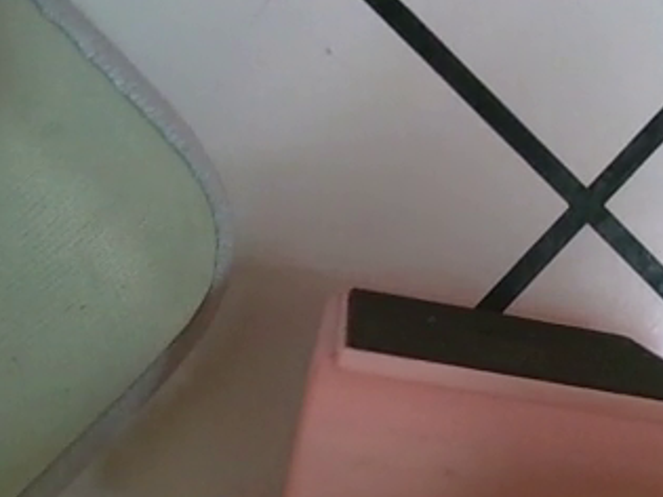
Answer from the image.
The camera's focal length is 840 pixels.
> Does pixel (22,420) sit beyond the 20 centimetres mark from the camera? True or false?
False
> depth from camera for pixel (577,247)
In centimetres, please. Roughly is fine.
13 centimetres, roughly.
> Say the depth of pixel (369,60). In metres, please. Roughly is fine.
0.13 metres.
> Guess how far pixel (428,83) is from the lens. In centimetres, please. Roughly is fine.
The depth is 13 centimetres.
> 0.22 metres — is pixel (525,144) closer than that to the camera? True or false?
True
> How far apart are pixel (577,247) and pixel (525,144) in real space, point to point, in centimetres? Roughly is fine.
Close to 2 centimetres.
